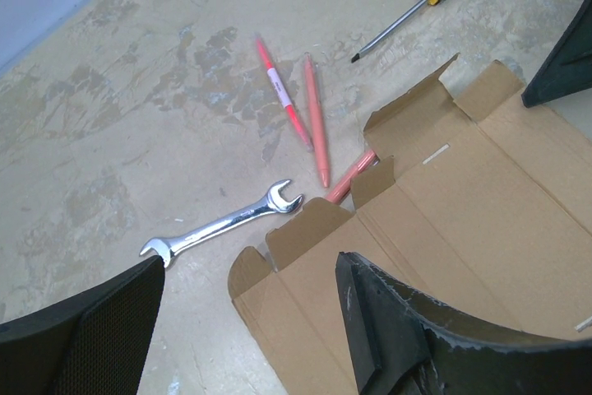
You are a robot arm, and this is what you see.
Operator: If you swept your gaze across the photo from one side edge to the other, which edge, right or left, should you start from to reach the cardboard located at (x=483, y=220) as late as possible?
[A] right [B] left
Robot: [B]
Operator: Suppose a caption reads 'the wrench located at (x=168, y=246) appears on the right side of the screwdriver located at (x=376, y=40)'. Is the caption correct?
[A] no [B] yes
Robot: [A]
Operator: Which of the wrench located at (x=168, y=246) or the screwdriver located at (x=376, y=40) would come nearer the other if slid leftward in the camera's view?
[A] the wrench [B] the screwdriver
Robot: [B]
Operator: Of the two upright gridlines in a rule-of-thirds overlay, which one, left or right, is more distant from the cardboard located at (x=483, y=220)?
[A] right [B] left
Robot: [B]
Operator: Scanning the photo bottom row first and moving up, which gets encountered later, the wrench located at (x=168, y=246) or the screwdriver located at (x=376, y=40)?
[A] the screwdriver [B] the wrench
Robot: [A]
